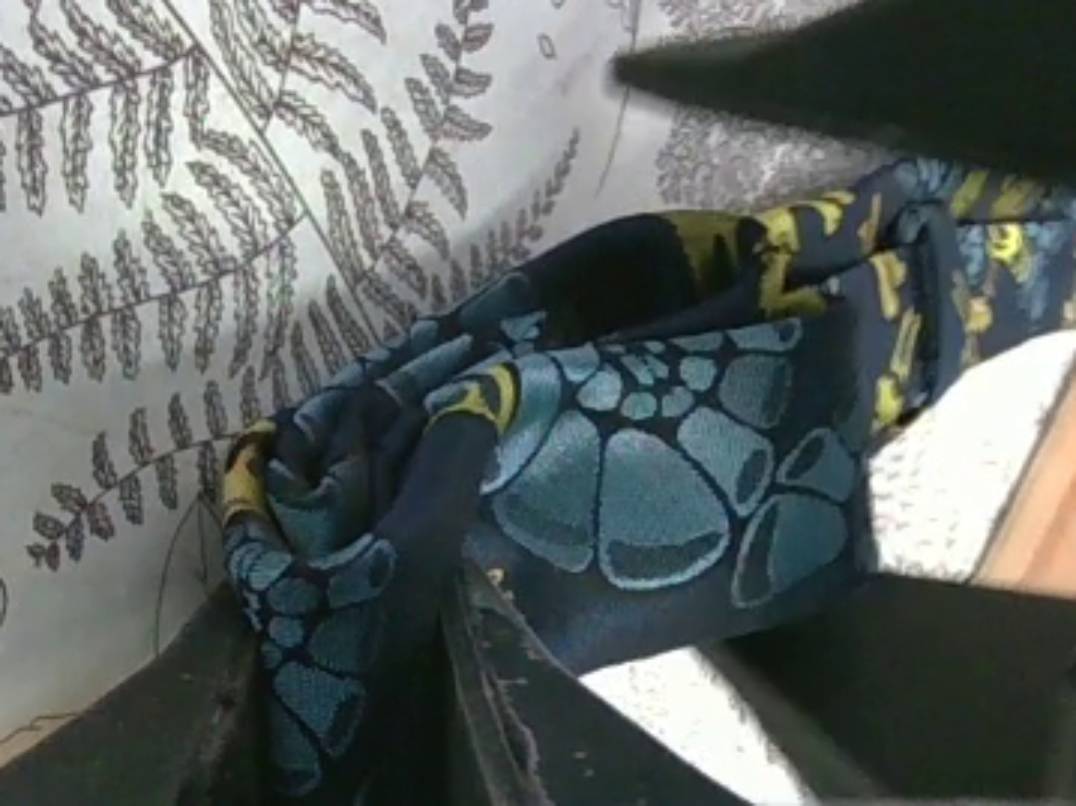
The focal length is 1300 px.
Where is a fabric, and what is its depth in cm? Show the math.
Location: (603, 432)
Endpoints: (468, 299), (765, 624)
Span in pixels = sqrt((765 - 468)^2 + (624 - 299)^2) = 440 px
Actual span ≈ 5.5 cm
Distance = focal length * actual span / span in pixels = 1300 * 5.5 / 440 = 16.2 cm
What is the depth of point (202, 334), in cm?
13.9
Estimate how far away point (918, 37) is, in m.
0.124
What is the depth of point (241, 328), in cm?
14.3
